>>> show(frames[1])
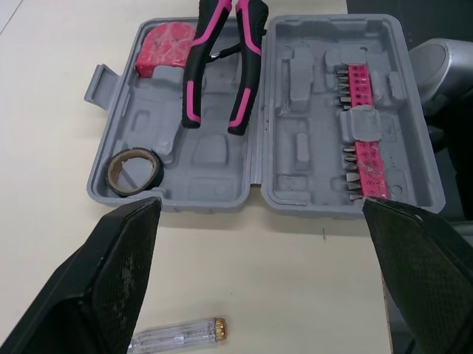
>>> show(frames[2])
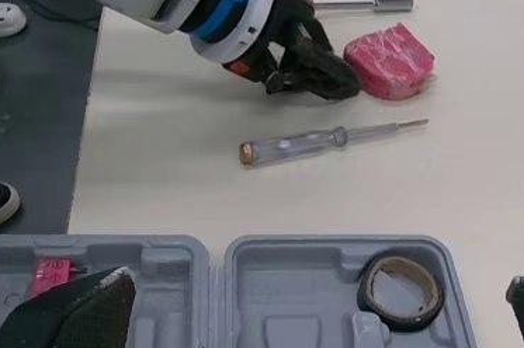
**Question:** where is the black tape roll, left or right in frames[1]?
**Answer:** left

